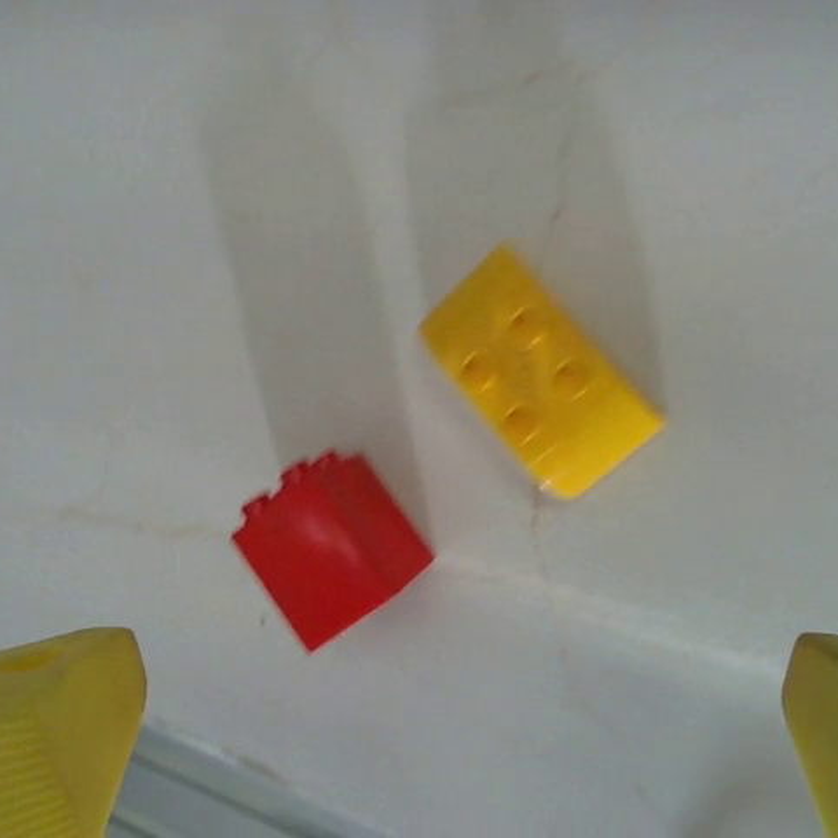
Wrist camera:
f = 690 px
Operator: Cropping in from just one edge, from which edge, top or bottom, would the red brick at [332, 550] survive longer than the yellow brick at [542, 370]?
A) bottom B) top
Robot: B
Operator: Switching this landscape shot to portrait by rotating it 90 degrees to the right, is the yellow brick at [542, 370] below or above the red brick at [332, 550]?
A) above B) below
Robot: B
Operator: When the yellow brick at [542, 370] and the red brick at [332, 550] are slid together sideways, which edge of the red brick at [332, 550] makes contact, left or right?
A) right B) left
Robot: A
